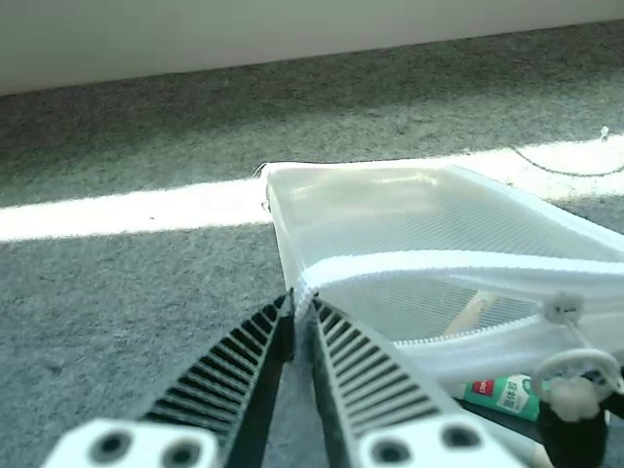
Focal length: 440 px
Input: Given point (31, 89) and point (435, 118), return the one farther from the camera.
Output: It would be point (31, 89).
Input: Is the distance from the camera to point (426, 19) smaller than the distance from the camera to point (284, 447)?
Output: No
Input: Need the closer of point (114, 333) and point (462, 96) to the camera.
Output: Looks like point (114, 333).
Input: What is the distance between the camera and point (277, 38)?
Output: It's 17.3 in away.
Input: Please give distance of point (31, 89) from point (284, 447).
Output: I'd say 17.6 in.
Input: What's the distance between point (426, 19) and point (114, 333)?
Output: Just about 15.7 in.
